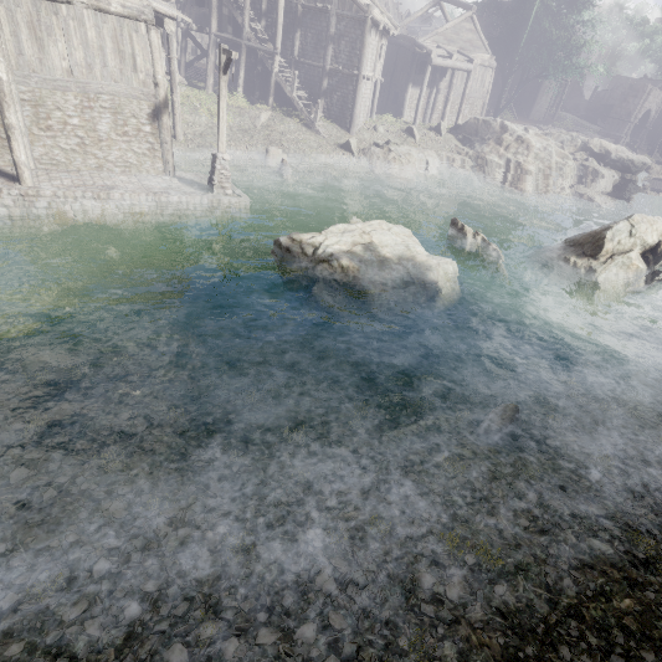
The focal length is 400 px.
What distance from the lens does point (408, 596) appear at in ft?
16.5

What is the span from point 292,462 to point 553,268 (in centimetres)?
1464

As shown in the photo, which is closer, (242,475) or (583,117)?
(242,475)

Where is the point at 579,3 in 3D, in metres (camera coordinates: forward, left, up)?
(36.44, -22.38, 29.31)

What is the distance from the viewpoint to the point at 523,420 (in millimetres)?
8893

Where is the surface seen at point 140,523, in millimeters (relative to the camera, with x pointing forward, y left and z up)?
(5934, 2831, -2894)

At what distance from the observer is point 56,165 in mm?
16128

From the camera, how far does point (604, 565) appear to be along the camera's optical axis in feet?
18.1

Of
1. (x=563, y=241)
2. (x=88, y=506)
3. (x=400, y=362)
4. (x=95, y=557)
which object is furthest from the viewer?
(x=563, y=241)

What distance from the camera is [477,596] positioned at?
5026 mm

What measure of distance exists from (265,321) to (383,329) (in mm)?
3564

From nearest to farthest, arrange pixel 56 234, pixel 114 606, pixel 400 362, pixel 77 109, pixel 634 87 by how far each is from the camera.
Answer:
pixel 114 606
pixel 400 362
pixel 56 234
pixel 77 109
pixel 634 87

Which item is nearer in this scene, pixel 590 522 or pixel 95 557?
pixel 95 557

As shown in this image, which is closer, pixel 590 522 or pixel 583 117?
pixel 590 522

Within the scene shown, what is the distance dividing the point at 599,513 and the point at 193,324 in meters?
10.1

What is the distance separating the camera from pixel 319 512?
20.5ft

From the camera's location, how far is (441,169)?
29.4m

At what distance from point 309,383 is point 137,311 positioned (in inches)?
213

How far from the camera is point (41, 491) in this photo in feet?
20.8

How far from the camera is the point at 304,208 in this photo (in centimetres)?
2000

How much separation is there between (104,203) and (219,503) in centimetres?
1292

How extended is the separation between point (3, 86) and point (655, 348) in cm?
2245

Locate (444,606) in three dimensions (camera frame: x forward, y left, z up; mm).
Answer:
(4923, -1485, -3621)
